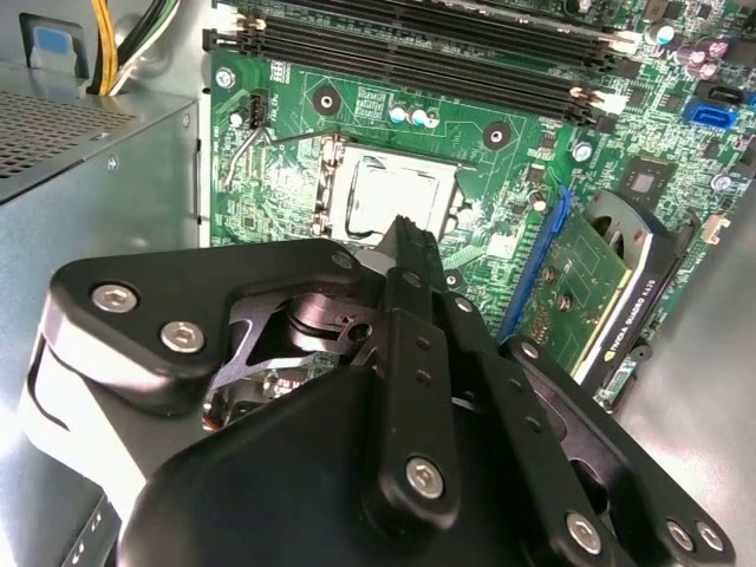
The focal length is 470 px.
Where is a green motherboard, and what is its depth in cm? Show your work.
Location: (444, 148)
Edge pixels: (212, 186), (747, 186)
Span in pixels = 747 - 212 = 535 px
True span ≈ 24.8 cm
Depth = focal length × true span / span in pixels = 470 × 24.8 / 535 = 21.8 cm
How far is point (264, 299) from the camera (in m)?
0.095
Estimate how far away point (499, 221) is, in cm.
22.6
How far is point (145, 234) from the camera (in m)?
0.183
